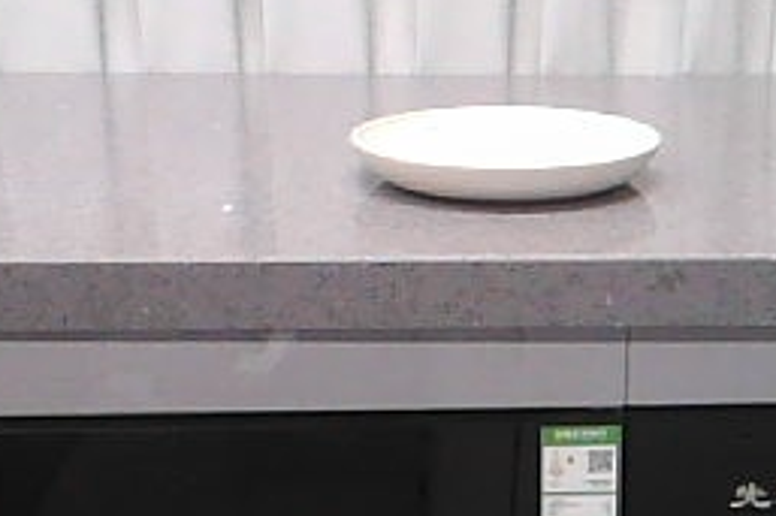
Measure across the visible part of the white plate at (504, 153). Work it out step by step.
True span ≈ 17.6 cm
Edge pixels: (360, 153), (653, 153)
Span in the image = 653 − 360 = 293 px
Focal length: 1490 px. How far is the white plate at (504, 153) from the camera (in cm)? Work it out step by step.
Distance from the camera = focal length × true span ÷ span in the image = 1490 × 17.6 ÷ 293 = 89.5 cm
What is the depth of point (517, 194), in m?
0.868
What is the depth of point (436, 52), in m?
1.378
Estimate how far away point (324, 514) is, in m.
0.833
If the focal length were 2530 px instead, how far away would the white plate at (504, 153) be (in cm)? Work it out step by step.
Distance from the camera = focal length × true span ÷ span in the image = 2530 × 17.6 ÷ 293 = 152.0 cm
